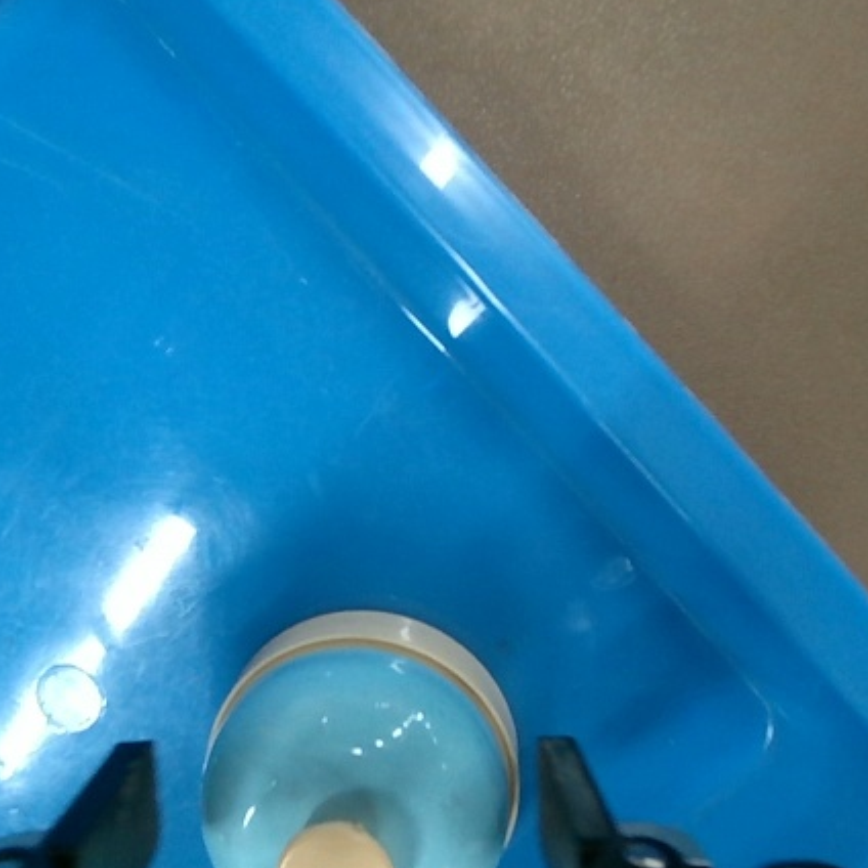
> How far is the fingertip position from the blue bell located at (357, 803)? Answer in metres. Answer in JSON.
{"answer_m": 0.03}
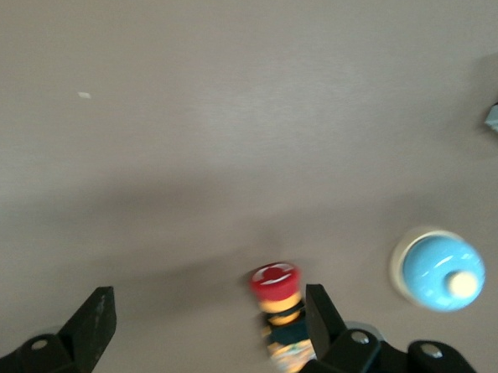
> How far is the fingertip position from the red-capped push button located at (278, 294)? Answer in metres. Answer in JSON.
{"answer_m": 0.09}
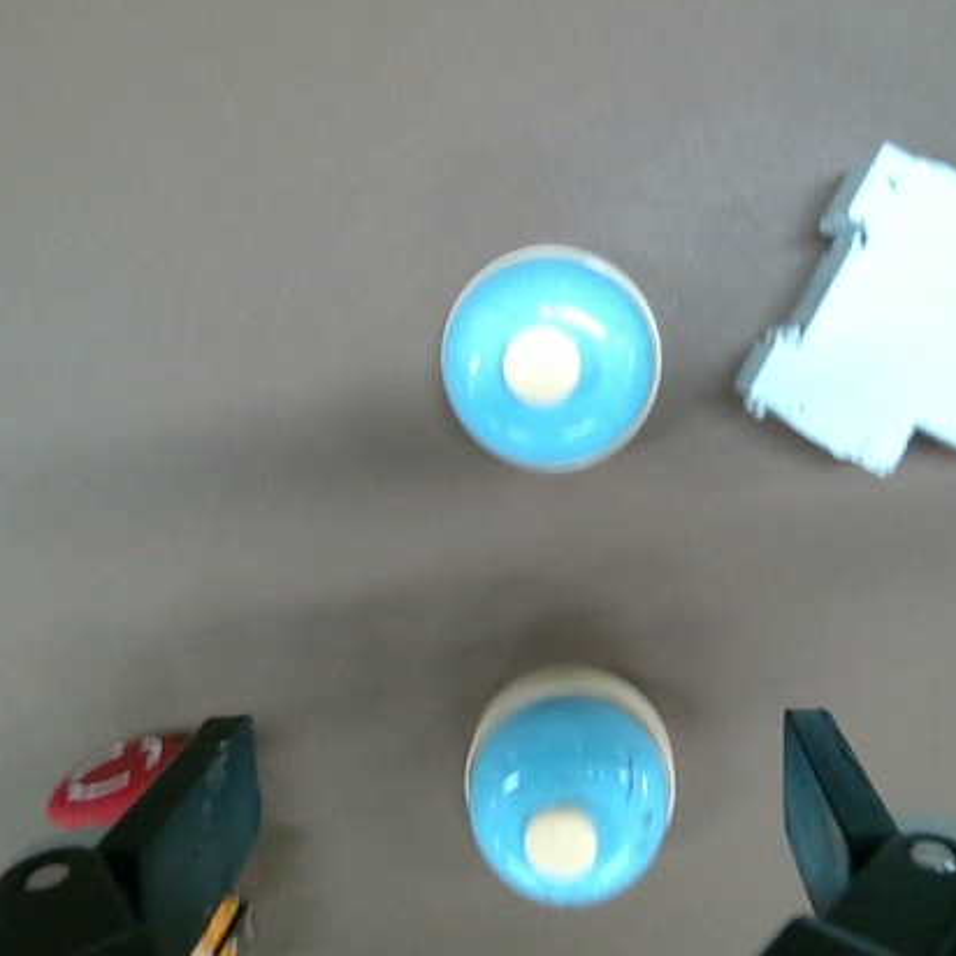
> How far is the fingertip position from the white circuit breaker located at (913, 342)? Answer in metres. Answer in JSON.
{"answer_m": 0.14}
